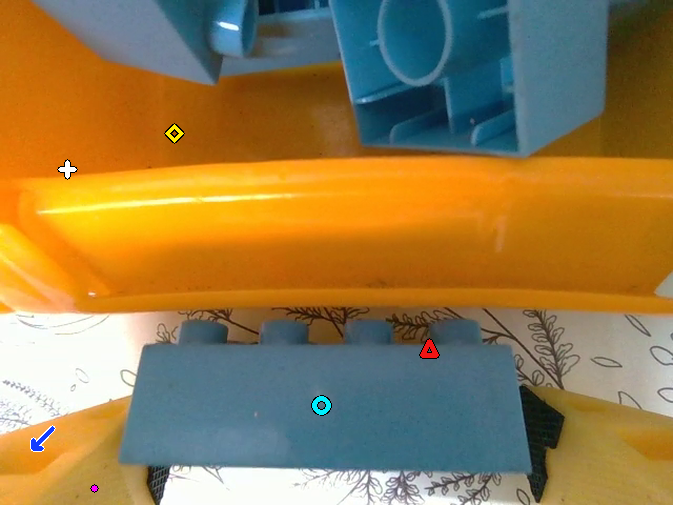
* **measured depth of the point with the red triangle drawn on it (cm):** 7.1
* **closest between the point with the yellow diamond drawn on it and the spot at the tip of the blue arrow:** spot at the tip of the blue arrow
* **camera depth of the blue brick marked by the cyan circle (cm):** 6.8
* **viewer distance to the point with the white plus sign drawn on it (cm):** 6.9
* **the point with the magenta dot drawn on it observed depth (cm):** 6.4
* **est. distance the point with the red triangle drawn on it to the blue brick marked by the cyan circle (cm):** 2.1
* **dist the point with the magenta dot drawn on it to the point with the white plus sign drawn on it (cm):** 5.2
